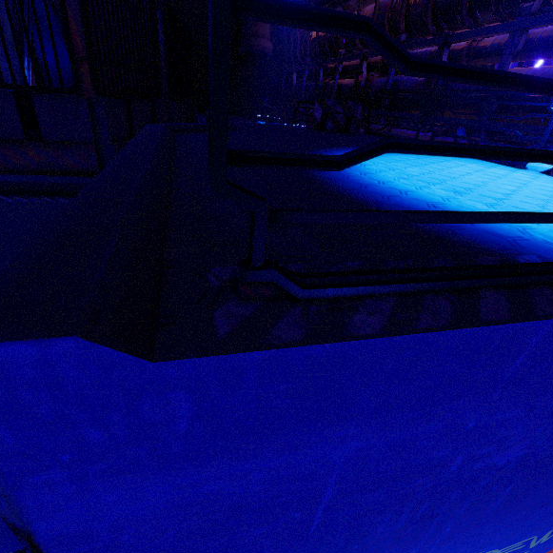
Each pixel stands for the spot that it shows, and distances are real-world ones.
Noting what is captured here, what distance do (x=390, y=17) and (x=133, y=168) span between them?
14.5 m

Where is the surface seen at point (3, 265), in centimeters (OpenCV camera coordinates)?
(-217, -9, 236)

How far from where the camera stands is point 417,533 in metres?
2.42

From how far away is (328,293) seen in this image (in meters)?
1.25

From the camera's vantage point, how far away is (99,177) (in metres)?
2.06

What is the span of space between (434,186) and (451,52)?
33.9 ft

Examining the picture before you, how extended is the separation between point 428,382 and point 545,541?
4864mm

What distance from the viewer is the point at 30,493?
1.02 m

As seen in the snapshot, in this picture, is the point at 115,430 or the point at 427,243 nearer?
the point at 115,430

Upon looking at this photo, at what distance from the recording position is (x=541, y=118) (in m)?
7.52

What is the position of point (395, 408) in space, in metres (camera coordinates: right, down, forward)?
(0.52, 0.58, 1.36)

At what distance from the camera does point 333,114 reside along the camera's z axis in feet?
31.8

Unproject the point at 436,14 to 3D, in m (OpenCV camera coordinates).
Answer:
(5.27, -8.66, 10.15)

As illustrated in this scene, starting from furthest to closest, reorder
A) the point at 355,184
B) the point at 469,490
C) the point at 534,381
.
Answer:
the point at 355,184
the point at 469,490
the point at 534,381

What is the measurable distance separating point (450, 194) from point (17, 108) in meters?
5.57

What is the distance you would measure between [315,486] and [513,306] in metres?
1.26

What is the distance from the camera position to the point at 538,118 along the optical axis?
7.58 meters

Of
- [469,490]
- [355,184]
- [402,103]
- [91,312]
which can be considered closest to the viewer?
[91,312]

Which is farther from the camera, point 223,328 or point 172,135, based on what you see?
point 172,135

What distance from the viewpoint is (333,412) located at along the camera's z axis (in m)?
1.25

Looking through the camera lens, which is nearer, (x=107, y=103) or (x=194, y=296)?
(x=194, y=296)

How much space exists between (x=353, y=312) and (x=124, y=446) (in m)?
0.94

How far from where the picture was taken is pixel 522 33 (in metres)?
7.43
